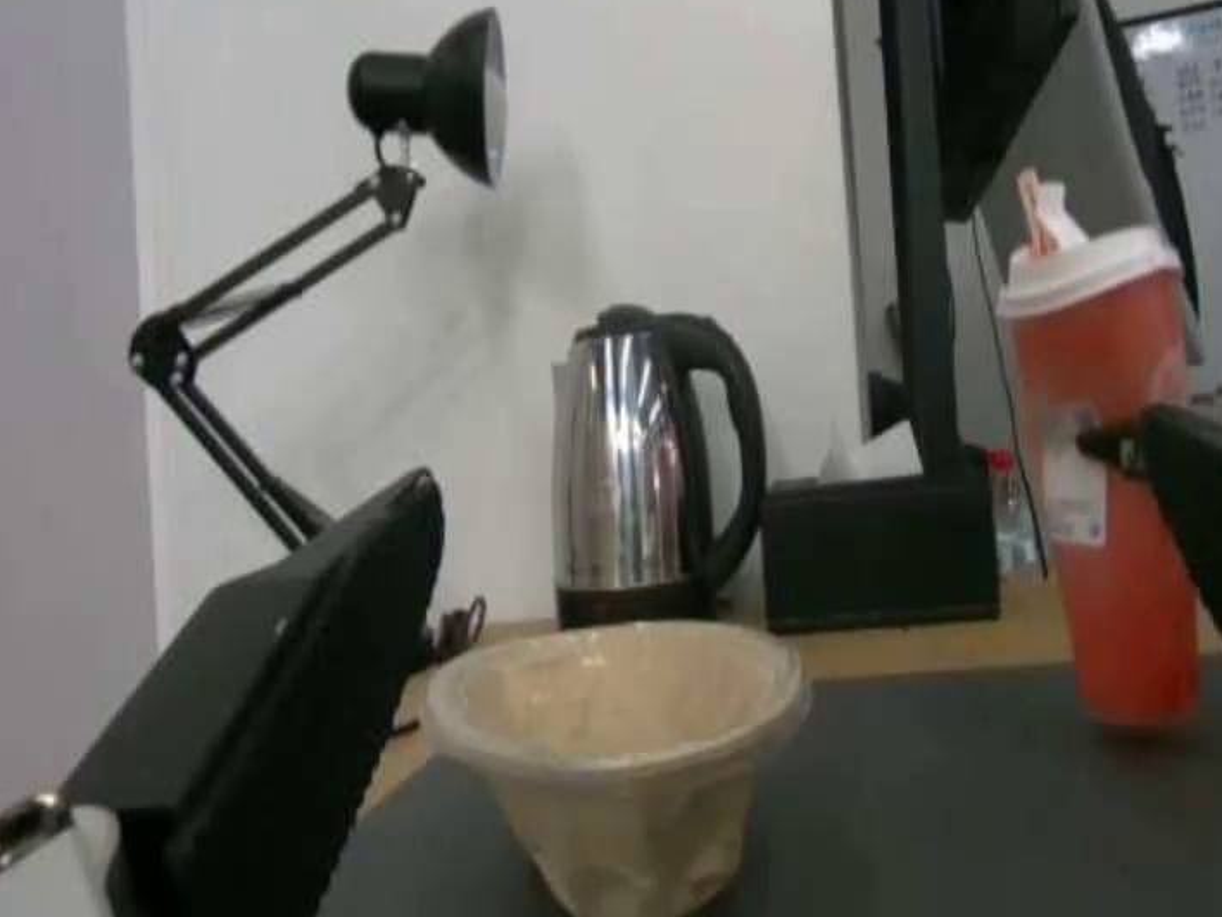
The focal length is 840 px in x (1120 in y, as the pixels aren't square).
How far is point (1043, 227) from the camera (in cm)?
44.5
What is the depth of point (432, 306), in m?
0.970
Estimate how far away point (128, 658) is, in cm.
98.8
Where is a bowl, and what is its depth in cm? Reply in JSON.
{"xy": [627, 817], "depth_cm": 27.1}
